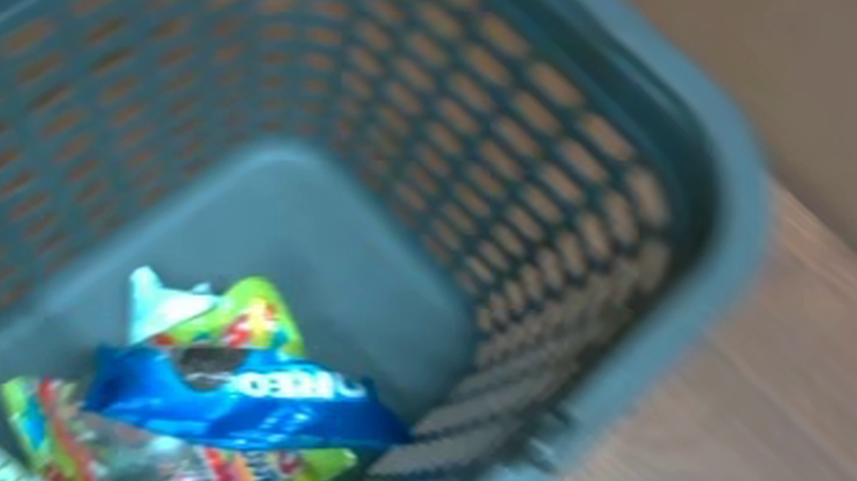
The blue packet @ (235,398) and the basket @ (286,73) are 21.3 centimeters apart.
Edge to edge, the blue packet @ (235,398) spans 5.6 centimeters.
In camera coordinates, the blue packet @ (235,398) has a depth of 41.7 centimeters.
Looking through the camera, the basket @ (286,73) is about 48.8 centimeters away.
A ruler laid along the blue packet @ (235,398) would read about 17.1 centimeters.
